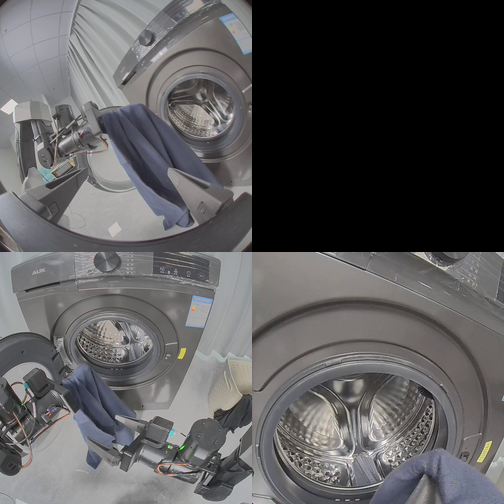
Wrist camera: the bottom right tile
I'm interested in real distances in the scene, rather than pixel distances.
Let me check the distance from pixel (x=481, y=277) to pixel (x=421, y=309). 10.6 centimetres.
I need to know: is pixel (x=337, y=257) nearer the camera than pixel (x=360, y=503) is? Yes.
From where this photo was taken, how far away is pixel (x=455, y=253)? 20.7 centimetres.
Guess how far pixel (x=334, y=362) is from the lens. 25.2 centimetres.
What's the distance between pixel (x=455, y=253) and pixel (x=360, y=503)? 47.1 centimetres.
How far apart, point to point, are pixel (x=361, y=363) and pixel (x=337, y=257)? 12.7 centimetres.
Depth to pixel (x=481, y=277), please. 23.8 centimetres.
